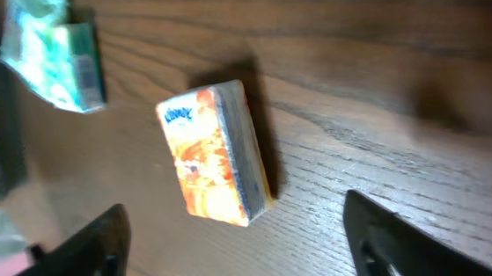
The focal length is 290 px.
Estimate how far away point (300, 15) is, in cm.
12.9
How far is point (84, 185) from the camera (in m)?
0.350
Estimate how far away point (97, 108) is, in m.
0.259
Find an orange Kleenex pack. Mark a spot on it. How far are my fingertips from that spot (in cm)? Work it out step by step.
Where the fingertips would meet: at (225, 221), depth ~ 9.5 cm
Orange Kleenex pack: at (204, 117), depth ~ 14.3 cm
Ahead = object depth - fingertip depth = 14.3 - 9.5 = 4.8 cm
Right of the fingertips ~ -1.1 cm
Down from the fingertips ~ -3.4 cm
Straight-line distance = sqrt(ahead**2 + right**2 + down**2) = sqrt(4.8**2 + (-1.1)**2 + (-3.4)**2) = 6.0 cm
